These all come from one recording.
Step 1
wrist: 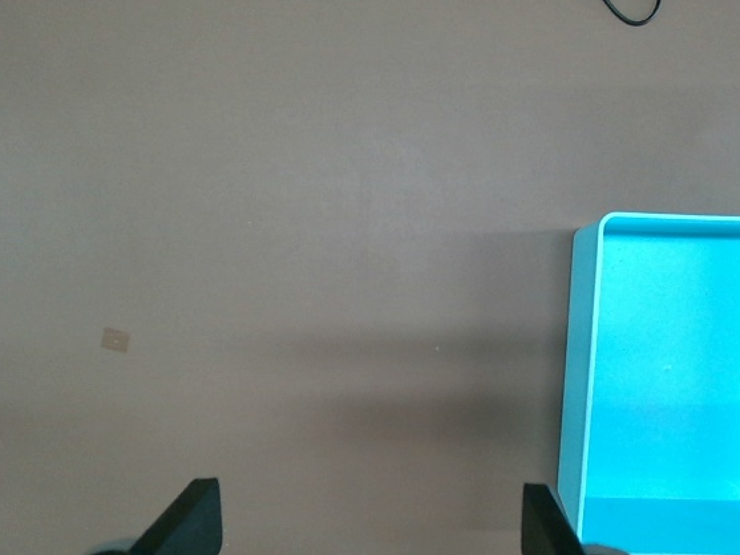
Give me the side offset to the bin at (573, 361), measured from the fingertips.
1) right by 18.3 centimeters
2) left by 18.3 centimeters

1)

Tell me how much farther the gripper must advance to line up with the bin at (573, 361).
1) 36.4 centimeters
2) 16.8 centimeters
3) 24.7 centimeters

1)

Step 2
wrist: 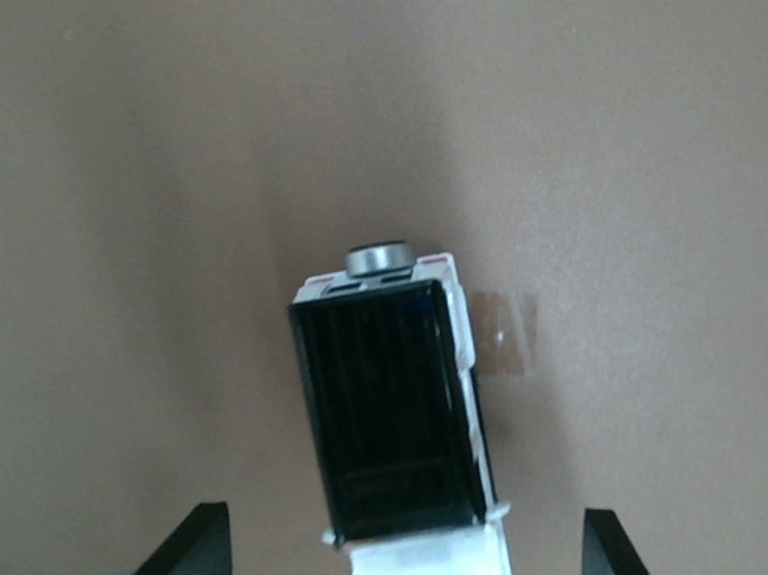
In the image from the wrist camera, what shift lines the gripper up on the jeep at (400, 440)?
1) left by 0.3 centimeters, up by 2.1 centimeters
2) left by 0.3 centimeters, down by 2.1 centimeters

1)

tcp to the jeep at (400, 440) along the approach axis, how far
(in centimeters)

0.5 centimeters

